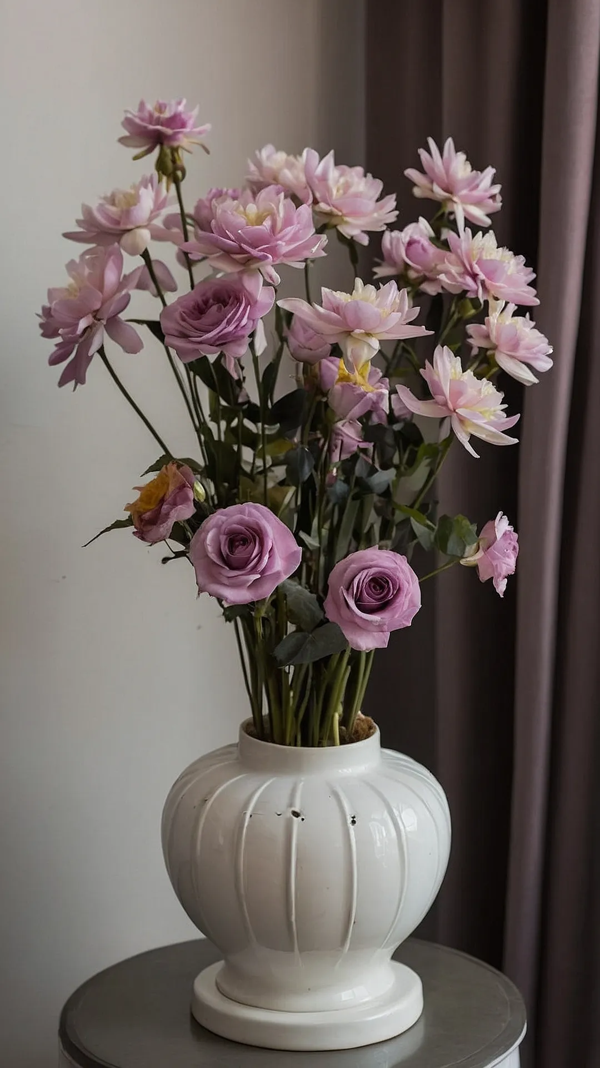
Camera distance of the vase base at pixel 309,1023?
A. 11.0 centimetres
B. 112.5 centimetres
C. 51.8 centimetres
D. 23.9 centimetres
Answer: B
Camera distance of the white ceramic vase at pixel 306,888?
A. 64.4 centimetres
B. 21.9 centimetres
C. 37.5 centimetres
D. 110.3 centimetres
Answer: D
Camera distance of the drooping flower head at pixel 359,319?
A. 105.7 centimetres
B. 60.9 centimetres
C. 35.0 centimetres
D. 183.5 centimetres
Answer: A
Camera distance of the spot at 328,500?
A. 176.9 centimetres
B. 266.6 centimetres
C. 401.8 centimetres
D. 117.4 centimetres
Answer: D
Camera distance of the spot at 23,258?
A. 213.1 centimetres
B. 52.1 centimetres
C. 133.3 centimetres
D. 83.4 centimetres
Answer: C
Camera distance of the spot at 32,510?
A. 135.6 centimetres
B. 64.5 centimetres
C. 599.5 centimetres
D. 285.1 centimetres
Answer: A
